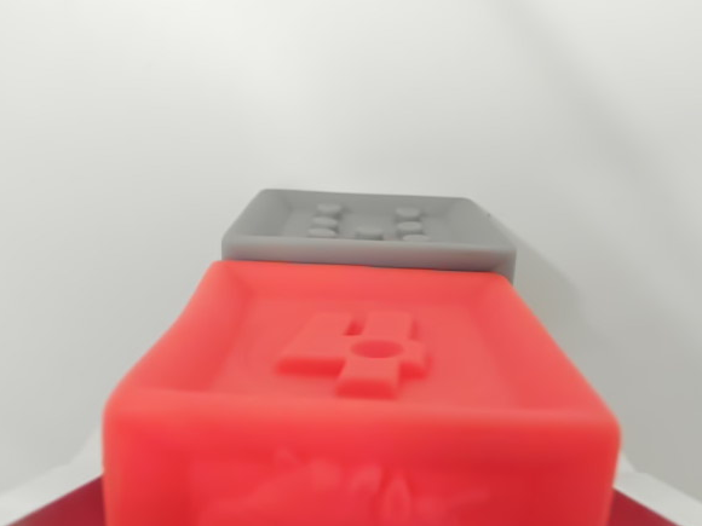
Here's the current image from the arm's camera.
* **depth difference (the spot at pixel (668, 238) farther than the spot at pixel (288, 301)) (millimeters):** 60
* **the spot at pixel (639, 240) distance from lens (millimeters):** 163
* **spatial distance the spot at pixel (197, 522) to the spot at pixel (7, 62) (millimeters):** 131
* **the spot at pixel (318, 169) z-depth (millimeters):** 159
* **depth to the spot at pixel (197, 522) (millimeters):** 71
